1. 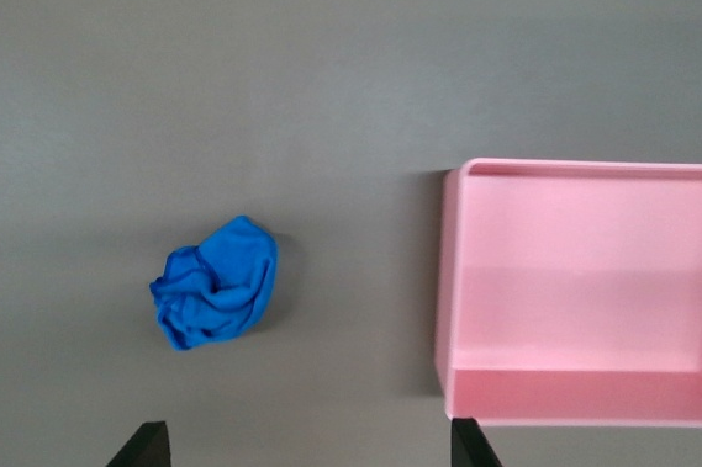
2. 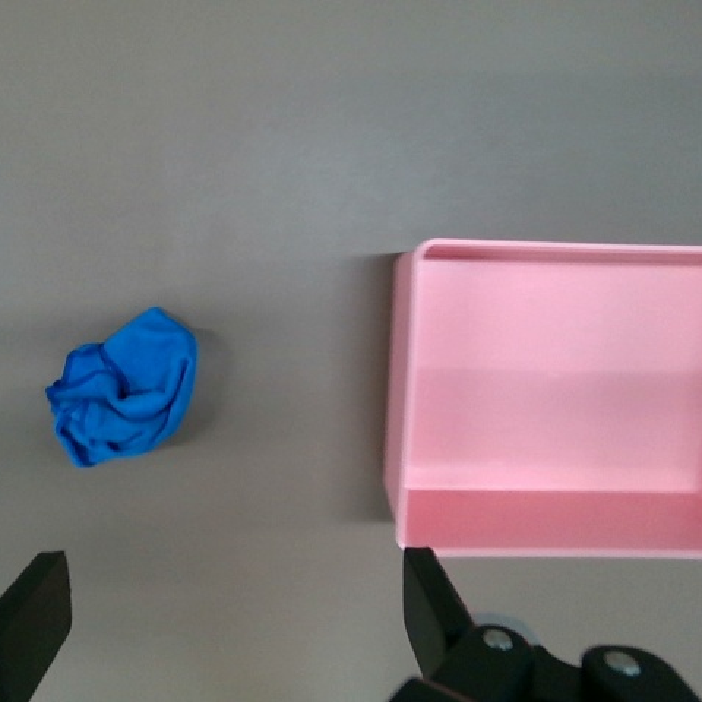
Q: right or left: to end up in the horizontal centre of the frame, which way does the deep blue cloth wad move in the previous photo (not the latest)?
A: right
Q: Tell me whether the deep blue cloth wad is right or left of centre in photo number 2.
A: left
